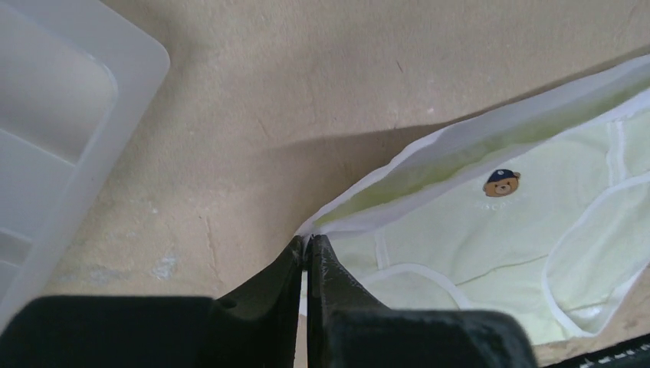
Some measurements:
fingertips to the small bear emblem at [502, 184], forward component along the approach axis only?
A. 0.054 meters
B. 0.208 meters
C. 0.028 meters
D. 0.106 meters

A.

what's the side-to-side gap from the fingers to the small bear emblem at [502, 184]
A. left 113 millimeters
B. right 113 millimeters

B.

